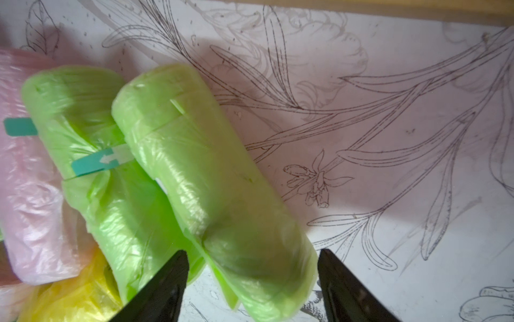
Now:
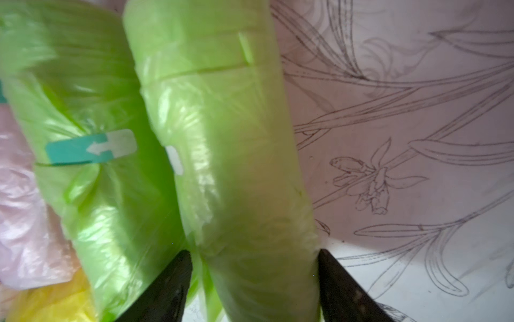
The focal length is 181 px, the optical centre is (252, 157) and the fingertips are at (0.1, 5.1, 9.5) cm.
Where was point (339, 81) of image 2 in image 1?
[283, 110]
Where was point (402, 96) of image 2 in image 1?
[327, 120]
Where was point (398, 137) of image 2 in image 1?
[329, 149]
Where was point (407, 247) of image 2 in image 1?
[347, 233]
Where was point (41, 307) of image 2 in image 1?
[51, 302]
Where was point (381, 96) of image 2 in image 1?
[313, 120]
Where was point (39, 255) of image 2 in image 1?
[54, 254]
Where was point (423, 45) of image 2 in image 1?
[335, 85]
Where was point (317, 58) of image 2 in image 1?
[267, 94]
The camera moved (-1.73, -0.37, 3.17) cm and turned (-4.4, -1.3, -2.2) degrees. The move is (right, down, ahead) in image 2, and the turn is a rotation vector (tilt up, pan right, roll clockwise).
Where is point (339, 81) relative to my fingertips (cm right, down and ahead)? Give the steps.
In image 1: (283, 110)
Lens distortion: small
With the camera's turn undone = (283, 110) rotated by (4.4, 1.3, 2.2) degrees = (290, 96)
Disparity in x = 290 - 339 = -49 px
Pixels from centre = 290 - 252 = 38 px
Depth = (focal length × move right - pixels from centre × move ahead) / disparity = (181 × (-1.73) - 38 × 3.17) / (-49) = (-313.13 - 120.46) / (-49) = -433.59 / (-49) = 8.8 cm
Right of the camera ≈ 4.3 cm
Down from the camera ≈ -3.5 cm
From the fingertips = (right, down, depth) - fingertips = (4.3, -3.5, 8.8) - (0.1, 5.1, 9.5) = (4.2, -8.6, -0.7) cm
Between the fingers? no
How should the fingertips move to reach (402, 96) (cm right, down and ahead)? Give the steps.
In image 1: (327, 120)
Lens distortion: small
With the camera's turn undone = (327, 120) rotated by (4.4, 1.3, 2.2) degrees = (335, 108)
Disparity in x = 335 - 402 = -67 px
Pixels from centre = 335 - 252 = 83 px
Depth = (focal length × move right - pixels from centre × move ahead) / disparity = (181 × (-1.73) - 83 × 3.17) / (-67) = (-313.13 - 263.11) / (-67) = -576.24 / (-67) = 8.6 cm
Right of the camera ≈ 7.2 cm
Down from the camera ≈ -2.7 cm
From the fingertips = (right, down, depth) - fingertips = (7.2, -2.7, 8.6) - (0.1, 5.1, 9.5) = (7.1, -7.8, -0.9) cm
Between the fingers? no
